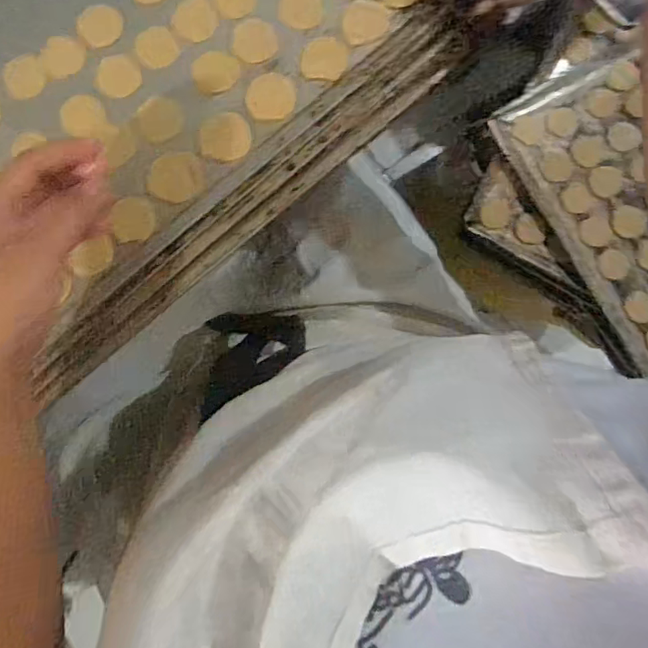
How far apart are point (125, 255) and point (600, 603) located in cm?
28.1

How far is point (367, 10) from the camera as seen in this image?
33.8 cm

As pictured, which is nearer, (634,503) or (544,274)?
(634,503)

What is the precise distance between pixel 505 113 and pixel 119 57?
407mm

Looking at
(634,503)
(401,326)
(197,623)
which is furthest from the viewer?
(401,326)

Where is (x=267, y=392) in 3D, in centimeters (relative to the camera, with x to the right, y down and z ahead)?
(-4.1, 4.0, 36.3)

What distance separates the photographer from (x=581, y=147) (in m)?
0.573

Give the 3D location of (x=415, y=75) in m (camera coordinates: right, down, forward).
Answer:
(0.063, -0.175, 0.356)

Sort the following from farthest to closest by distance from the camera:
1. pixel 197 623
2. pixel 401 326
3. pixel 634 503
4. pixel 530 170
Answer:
pixel 530 170 → pixel 401 326 → pixel 197 623 → pixel 634 503

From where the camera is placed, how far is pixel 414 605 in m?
0.229

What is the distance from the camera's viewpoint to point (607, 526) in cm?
21.0

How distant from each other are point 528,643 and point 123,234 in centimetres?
27.9

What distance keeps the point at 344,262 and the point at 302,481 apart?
0.933 feet

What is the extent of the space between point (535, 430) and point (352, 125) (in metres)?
0.217

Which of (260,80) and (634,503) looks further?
(260,80)

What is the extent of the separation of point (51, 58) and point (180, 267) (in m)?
0.177

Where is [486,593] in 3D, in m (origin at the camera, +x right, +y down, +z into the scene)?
(0.052, 0.088, 0.222)

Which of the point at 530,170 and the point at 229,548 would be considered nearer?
the point at 229,548

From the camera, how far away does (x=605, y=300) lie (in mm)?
592

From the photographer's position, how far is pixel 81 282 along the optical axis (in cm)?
33.3

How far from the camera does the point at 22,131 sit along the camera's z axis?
319mm

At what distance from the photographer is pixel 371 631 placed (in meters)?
0.227

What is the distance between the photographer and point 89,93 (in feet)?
1.065
